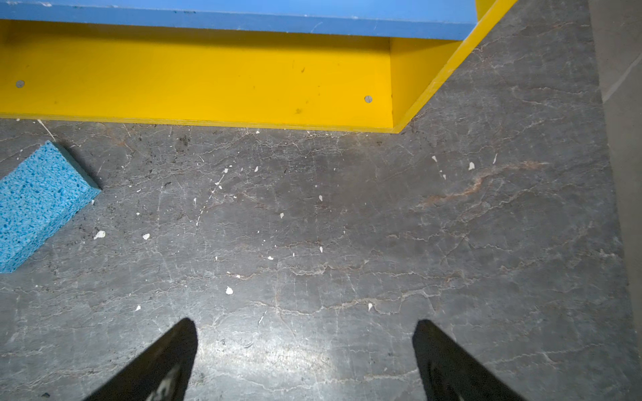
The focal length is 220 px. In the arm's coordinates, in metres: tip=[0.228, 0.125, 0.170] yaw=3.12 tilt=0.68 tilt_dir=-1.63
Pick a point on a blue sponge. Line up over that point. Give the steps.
Blue sponge: pixel (47, 188)
Going straight down, the gripper lands at: (306, 281)
Offset right in the picture ~ -0.283 m
Offset up in the picture ~ 0.090 m
Picture right, in the arm's axes = (cos(yaw), sin(yaw)) = (cos(3.12), sin(3.12)) = (-1.000, 0.022)
Picture up, in the arm's axes = (-sin(yaw), cos(yaw)) = (-0.022, -1.000)
Move = offset right * picture right + offset up * picture up = -0.283 * (-1.000, 0.022) + 0.090 * (-0.022, -1.000) = (0.281, -0.096) m
Goal = tip + move = (0.228, 0.125) + (0.281, -0.096) = (0.509, 0.029) m
Distance to move = sqrt(0.281**2 + (-0.096)**2) = 0.297 m
Already lined up (within 0.02 m)? 0.297 >= 0.02, so no
